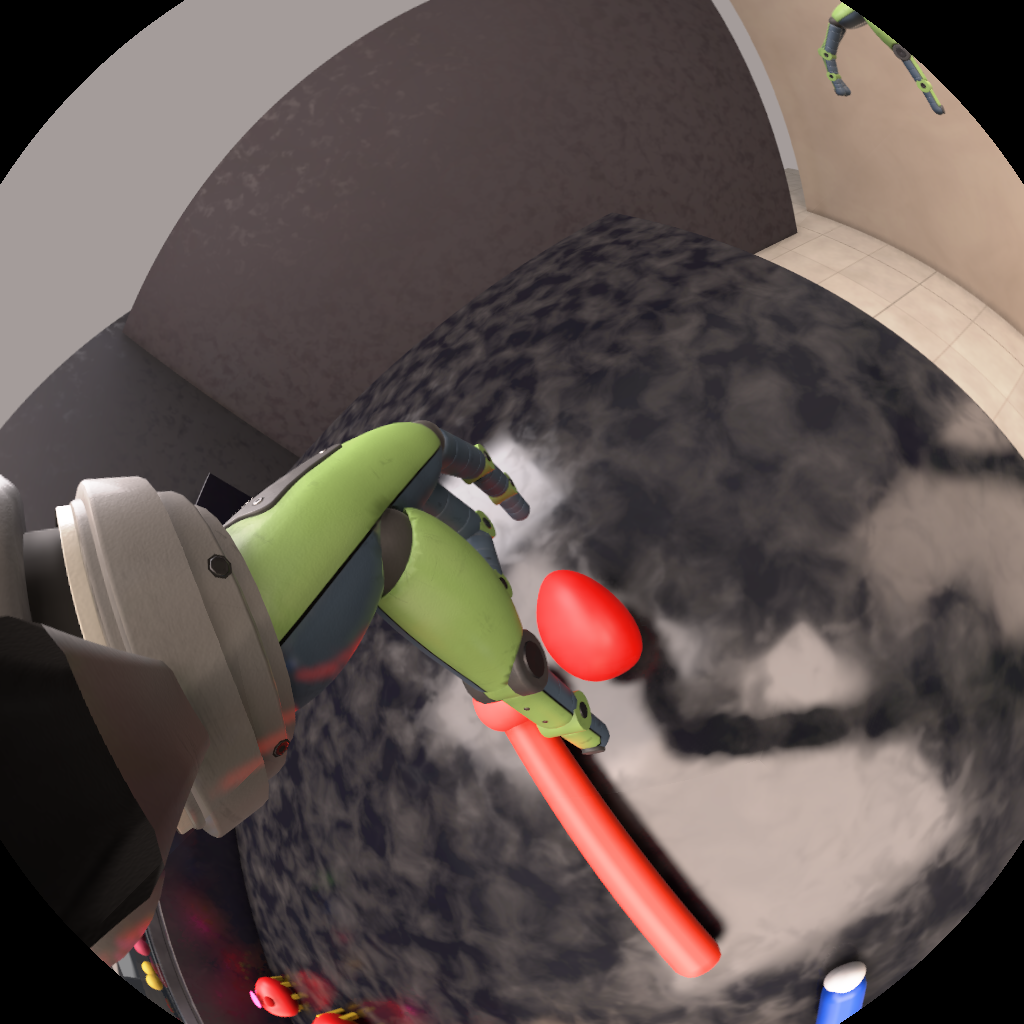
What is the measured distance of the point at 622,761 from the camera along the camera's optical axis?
0.616 feet

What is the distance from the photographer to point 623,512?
273 millimetres

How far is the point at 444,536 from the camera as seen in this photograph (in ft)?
0.28

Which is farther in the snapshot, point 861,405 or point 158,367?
point 158,367

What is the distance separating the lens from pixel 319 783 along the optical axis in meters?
0.31

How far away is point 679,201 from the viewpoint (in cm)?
106.1

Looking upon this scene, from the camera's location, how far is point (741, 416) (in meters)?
0.25

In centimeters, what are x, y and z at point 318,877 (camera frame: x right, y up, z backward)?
(-23.9, -45.1, -24.1)

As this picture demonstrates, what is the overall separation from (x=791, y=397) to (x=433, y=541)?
298mm

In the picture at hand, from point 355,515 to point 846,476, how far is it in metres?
0.29

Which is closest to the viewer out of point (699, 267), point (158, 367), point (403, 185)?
point (699, 267)

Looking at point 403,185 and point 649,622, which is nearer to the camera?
point 649,622

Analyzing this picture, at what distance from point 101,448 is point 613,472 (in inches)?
60.28

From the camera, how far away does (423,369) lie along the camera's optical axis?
24.18 inches

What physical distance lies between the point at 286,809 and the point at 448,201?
5.453 ft

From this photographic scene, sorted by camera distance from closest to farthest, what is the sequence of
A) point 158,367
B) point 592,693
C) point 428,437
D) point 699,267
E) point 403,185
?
point 428,437, point 592,693, point 699,267, point 403,185, point 158,367

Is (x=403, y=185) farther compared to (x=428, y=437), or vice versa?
(x=403, y=185)

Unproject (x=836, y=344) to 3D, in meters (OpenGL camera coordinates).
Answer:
(0.290, 0.150, -0.211)

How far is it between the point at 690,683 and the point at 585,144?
1629 mm

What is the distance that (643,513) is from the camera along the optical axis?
263 mm

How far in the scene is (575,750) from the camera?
8.17 inches

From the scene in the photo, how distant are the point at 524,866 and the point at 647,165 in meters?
1.89

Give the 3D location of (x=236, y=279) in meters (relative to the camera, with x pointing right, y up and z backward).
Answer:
(-1.055, 0.890, -0.917)
